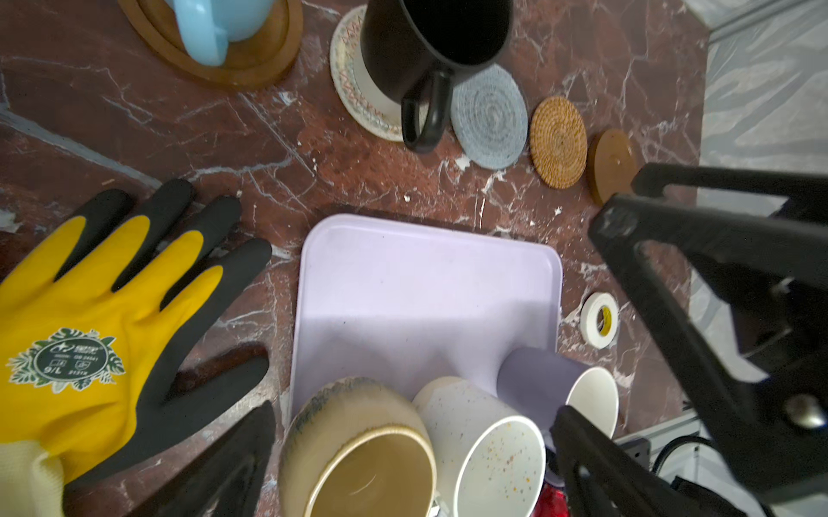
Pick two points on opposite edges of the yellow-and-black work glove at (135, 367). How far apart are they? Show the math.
Real size ≈ 14.5 cm
Edge pixels: (135, 211), (135, 463)
Apparent size = 463 − 211 = 252 px
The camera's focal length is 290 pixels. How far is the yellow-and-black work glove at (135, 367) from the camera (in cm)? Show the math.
Depth = focal length × real size / apparent size = 290 × 14.5 / 252 = 16.7 cm
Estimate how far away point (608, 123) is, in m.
0.42
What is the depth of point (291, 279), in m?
0.23
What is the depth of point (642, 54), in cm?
45.9
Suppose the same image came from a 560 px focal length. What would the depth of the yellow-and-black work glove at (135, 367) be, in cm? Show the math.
Depth = focal length × real size / apparent size = 560 × 14.5 / 252 = 32.2 cm
